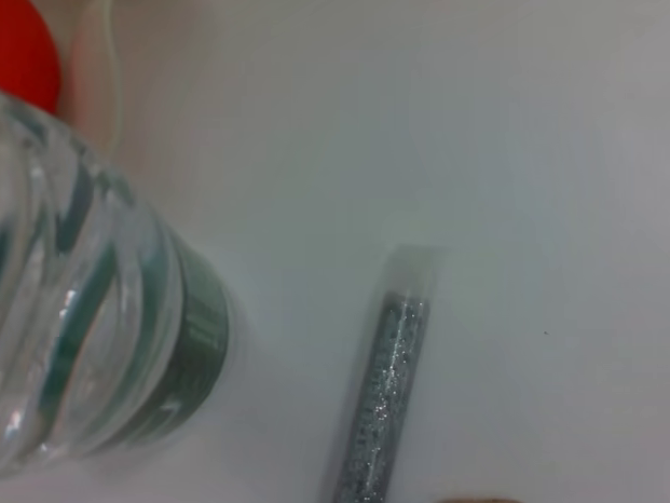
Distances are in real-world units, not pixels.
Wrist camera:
The distance of the spot at (565, 291) from the spot at (565, 117) is about 5.8 cm.
The straight-line distance between the spot at (620, 72) and the spot at (32, 376) is 20.4 cm.
The vector from the spot at (455, 170) to the spot at (549, 354) has a length of 6.5 cm.
From the lens, the spot at (565, 117) is about 21.9 cm away.
From where the picture was taken, the spot at (565, 291) is about 20.6 cm away.
Looking through the camera, the spot at (455, 170) is about 21.5 cm away.
